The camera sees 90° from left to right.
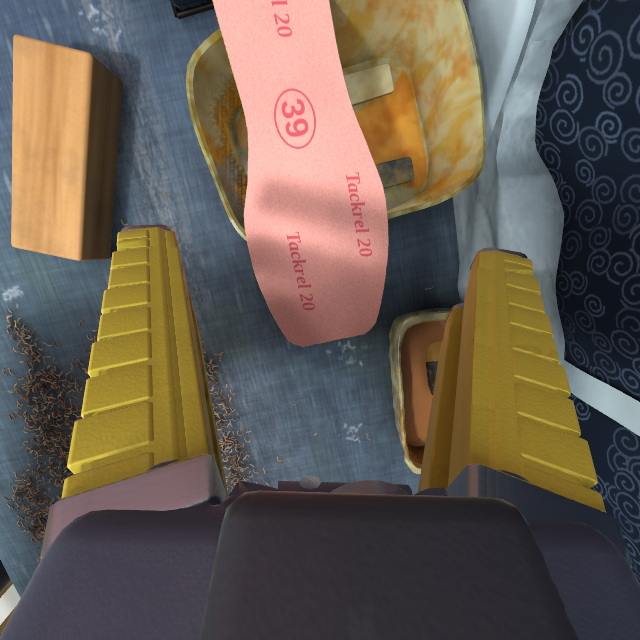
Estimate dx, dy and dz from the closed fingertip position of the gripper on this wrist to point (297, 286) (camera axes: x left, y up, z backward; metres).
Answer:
(0.018, 0.003, -0.066)

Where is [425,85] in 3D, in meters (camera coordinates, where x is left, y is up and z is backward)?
(-0.078, 0.173, -0.235)

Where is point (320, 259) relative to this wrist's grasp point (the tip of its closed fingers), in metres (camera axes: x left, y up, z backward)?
(0.002, 0.021, -0.062)

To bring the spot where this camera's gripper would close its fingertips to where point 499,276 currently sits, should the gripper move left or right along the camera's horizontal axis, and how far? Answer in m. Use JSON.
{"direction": "right", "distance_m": 0.062}

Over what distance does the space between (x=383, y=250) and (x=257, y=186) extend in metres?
0.089

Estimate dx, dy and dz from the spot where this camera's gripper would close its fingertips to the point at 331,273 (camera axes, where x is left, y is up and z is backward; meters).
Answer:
(-0.005, 0.012, -0.064)

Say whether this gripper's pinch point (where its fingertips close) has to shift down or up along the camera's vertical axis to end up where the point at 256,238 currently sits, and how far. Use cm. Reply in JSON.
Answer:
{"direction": "up", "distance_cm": 3.3}

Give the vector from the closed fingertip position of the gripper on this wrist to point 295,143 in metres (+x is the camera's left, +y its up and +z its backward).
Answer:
(0.017, 0.088, -0.047)

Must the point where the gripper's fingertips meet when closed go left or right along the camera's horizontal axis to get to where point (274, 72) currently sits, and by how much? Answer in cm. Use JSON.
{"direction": "left", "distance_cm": 2.9}

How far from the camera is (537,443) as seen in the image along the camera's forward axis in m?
0.066

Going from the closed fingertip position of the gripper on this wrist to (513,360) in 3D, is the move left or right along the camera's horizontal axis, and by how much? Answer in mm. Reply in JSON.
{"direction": "right", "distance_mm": 48}

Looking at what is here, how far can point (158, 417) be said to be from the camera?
64 mm

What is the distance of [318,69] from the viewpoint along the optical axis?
184 millimetres

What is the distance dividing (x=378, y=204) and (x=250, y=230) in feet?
0.271

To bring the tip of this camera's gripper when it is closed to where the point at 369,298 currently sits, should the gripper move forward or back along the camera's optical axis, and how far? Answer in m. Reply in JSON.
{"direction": "forward", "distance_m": 0.069}

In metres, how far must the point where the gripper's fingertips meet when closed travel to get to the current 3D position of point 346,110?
0.115

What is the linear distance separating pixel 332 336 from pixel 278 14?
0.189 m

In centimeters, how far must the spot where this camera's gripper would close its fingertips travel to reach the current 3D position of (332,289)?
6.7

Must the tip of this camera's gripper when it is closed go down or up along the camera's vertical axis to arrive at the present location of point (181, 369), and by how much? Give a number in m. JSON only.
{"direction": "down", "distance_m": 0.031}

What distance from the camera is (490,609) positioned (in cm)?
2.6
